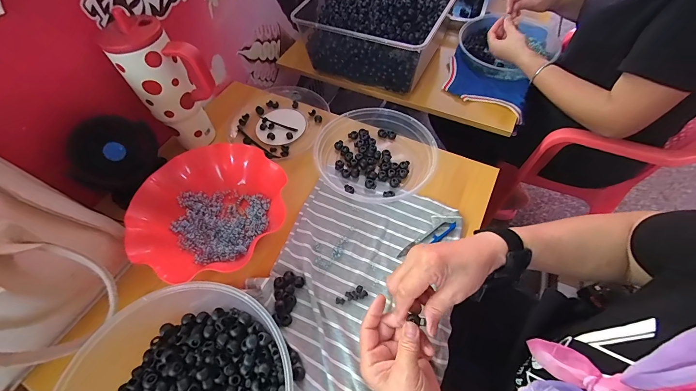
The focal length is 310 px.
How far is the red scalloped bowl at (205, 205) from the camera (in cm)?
47.8
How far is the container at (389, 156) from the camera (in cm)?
53.8
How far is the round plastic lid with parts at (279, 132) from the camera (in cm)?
62.2
